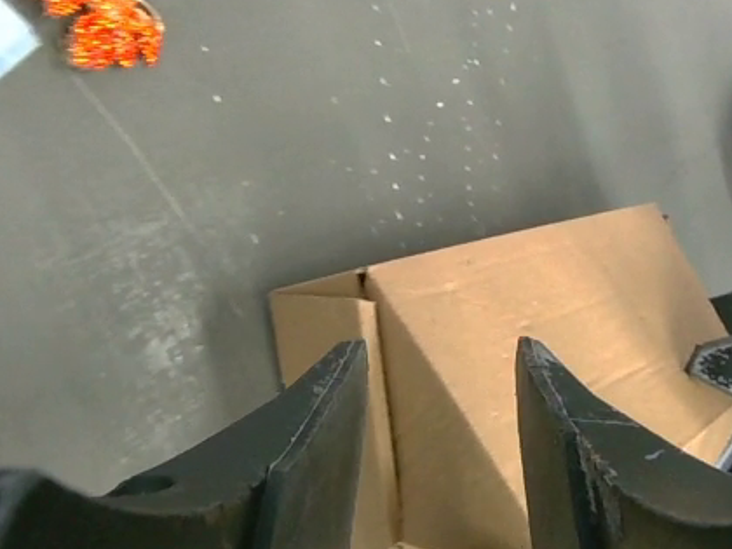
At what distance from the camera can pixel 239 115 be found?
234 mm

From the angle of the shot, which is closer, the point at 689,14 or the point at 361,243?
the point at 361,243

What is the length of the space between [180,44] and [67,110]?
0.141ft

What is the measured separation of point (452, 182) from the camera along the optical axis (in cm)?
29.1

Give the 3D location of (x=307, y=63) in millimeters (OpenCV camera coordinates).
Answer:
(-21, -77, 252)

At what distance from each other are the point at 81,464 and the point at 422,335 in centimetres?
10.2

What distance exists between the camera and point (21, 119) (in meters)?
0.196

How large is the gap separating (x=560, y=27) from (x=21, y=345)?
0.287m

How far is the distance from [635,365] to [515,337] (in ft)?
0.187

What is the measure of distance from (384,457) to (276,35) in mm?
151

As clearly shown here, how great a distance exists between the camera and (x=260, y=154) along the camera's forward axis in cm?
23.8

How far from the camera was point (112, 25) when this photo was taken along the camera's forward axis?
0.671 feet

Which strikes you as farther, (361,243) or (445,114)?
(445,114)

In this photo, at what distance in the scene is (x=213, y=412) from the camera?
222mm

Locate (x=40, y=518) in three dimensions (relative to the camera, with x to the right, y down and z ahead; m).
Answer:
(-0.018, 0.014, 0.040)

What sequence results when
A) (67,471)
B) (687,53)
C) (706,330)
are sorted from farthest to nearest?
(687,53) > (706,330) > (67,471)

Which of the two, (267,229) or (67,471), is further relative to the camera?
(267,229)

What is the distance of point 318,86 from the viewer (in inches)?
9.99

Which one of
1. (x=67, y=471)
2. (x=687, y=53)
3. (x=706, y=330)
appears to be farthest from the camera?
(x=687, y=53)

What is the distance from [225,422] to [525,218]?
17.0 centimetres

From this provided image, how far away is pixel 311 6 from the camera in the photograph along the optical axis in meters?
0.254

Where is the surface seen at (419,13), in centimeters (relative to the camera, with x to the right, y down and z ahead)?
(2.3, -11.1, 28.6)

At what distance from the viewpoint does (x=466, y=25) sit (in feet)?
0.992
